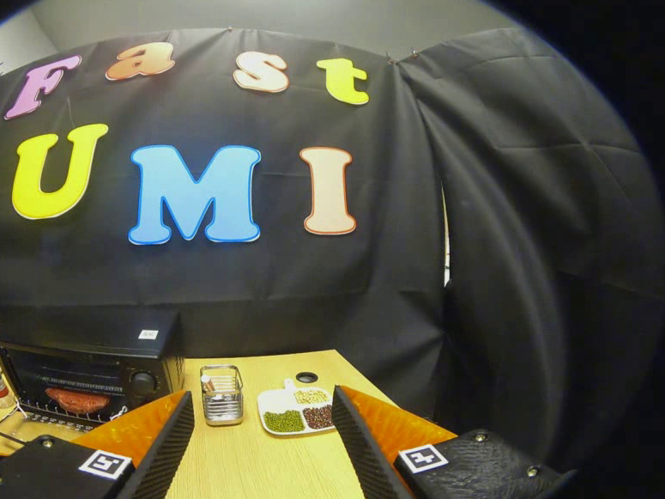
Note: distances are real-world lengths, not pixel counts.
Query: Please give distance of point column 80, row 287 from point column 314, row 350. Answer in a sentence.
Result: Point column 80, row 287 and point column 314, row 350 sit about 67.1 cm from each other.
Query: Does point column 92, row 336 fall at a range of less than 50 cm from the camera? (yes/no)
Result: yes
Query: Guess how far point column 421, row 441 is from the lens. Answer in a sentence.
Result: The range from the camera to point column 421, row 441 is 7.8 cm.
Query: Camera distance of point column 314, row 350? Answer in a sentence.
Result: The z-distance from the camera to point column 314, row 350 is 72.4 cm.
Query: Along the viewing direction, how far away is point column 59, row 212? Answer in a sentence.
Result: In camera coordinates, point column 59, row 212 has a depth of 42.7 cm.
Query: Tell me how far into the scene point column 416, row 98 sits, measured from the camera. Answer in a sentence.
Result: The distance from the camera to point column 416, row 98 is 87.8 cm.
